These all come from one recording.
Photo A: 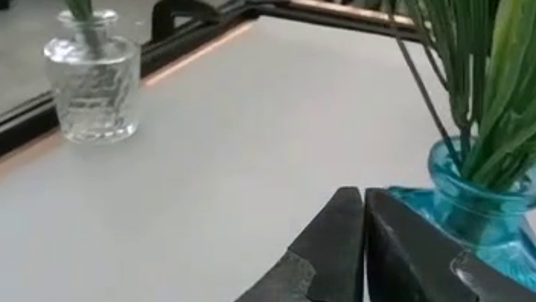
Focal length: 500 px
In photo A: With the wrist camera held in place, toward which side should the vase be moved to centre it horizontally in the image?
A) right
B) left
A
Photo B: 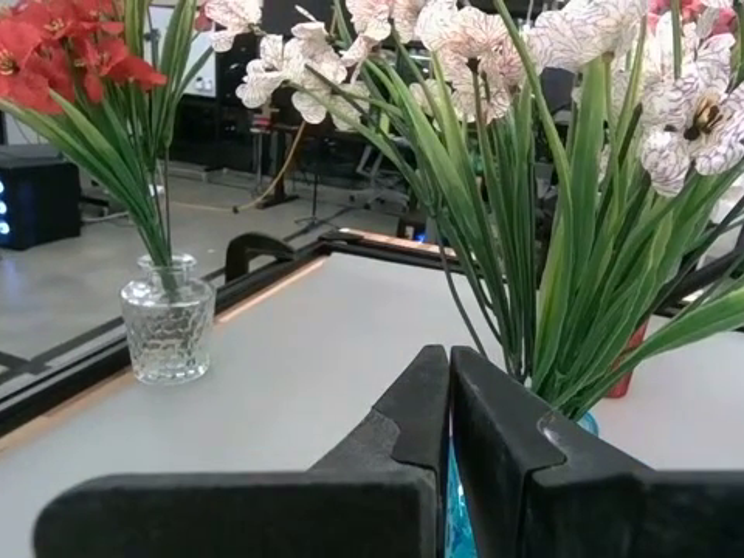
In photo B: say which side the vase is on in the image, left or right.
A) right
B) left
B
